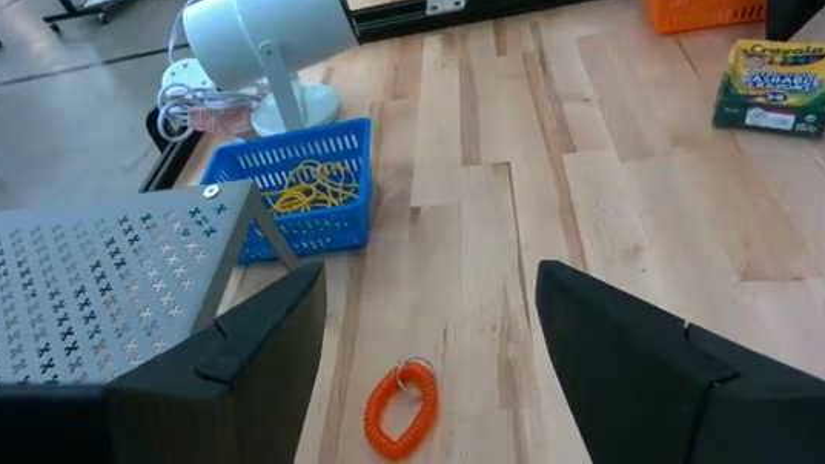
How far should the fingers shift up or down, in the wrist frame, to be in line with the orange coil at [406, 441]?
Move 177mm down.
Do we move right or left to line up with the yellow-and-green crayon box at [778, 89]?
Going by the photo, right.
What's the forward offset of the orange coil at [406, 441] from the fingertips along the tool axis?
Approximately 122mm.
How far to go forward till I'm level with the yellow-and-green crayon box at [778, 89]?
Something like 287mm.
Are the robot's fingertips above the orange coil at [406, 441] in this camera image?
Yes.
